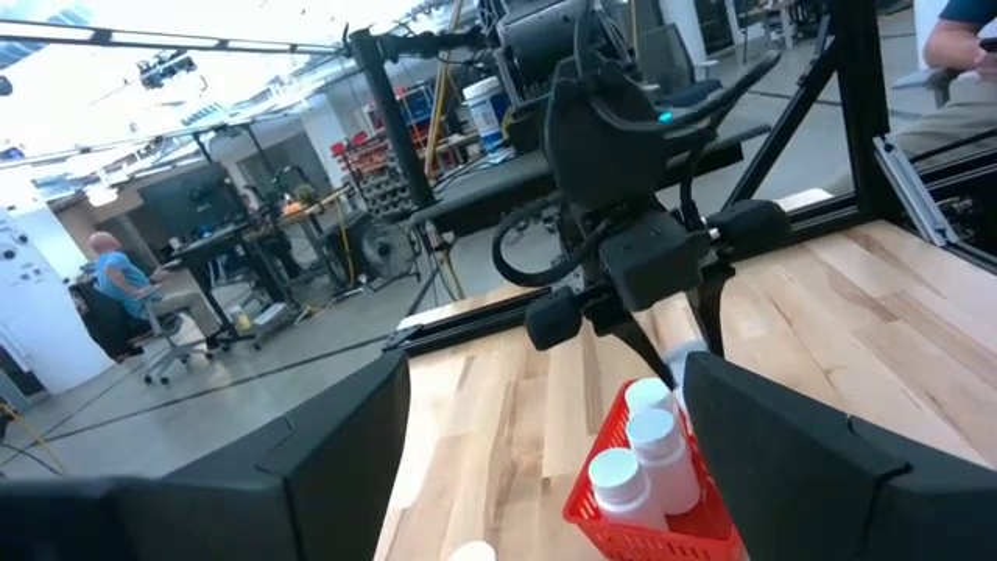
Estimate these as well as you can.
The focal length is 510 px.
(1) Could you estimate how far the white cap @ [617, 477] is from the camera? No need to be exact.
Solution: I'd estimate 0.33 meters.
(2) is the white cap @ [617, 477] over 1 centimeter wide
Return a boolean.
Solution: true
